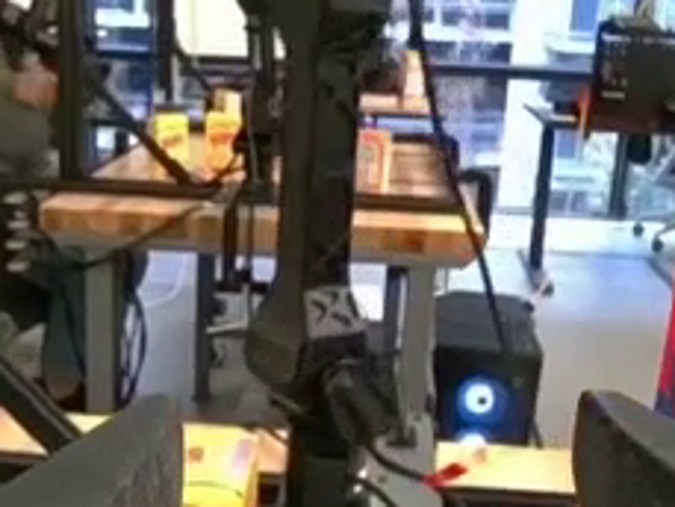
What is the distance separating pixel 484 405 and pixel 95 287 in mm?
938

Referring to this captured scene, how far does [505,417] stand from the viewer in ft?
7.176

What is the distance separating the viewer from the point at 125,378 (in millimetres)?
1862

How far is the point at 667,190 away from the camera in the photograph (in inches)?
170.24

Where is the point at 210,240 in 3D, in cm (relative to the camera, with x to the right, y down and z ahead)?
(-20.9, -2.1, 157.0)

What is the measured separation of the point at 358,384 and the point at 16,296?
1.384m

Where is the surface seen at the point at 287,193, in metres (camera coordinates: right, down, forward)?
(-0.032, -0.038, 0.607)

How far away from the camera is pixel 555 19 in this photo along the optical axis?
12.955ft

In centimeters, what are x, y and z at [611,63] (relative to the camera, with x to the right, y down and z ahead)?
(102.8, -71.3, 362.6)

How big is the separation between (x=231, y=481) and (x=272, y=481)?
196 mm

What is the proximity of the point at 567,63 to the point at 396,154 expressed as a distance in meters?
2.248

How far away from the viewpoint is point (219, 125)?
182.2 cm

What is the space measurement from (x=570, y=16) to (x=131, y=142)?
8.576ft

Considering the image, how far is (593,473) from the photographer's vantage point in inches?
3.96

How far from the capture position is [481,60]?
400.6 cm

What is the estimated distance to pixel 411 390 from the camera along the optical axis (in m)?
1.781

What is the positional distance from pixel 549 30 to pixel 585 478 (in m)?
4.057

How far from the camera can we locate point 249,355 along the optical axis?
0.651 meters
